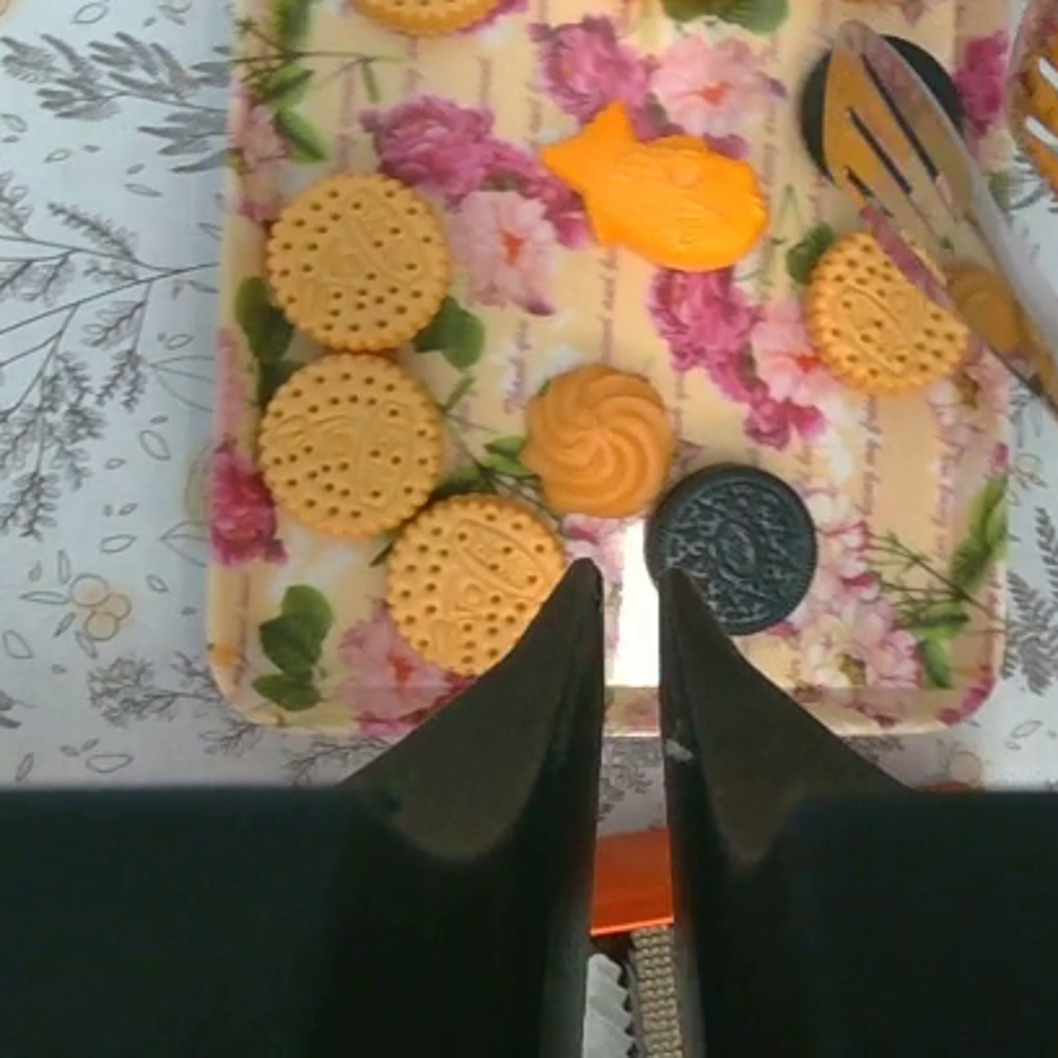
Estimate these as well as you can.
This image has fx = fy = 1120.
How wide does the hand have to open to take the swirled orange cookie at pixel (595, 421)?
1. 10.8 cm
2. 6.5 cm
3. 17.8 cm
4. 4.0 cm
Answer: 4
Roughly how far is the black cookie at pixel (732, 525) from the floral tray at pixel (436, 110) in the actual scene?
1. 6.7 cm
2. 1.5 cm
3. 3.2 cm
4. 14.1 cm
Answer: 4
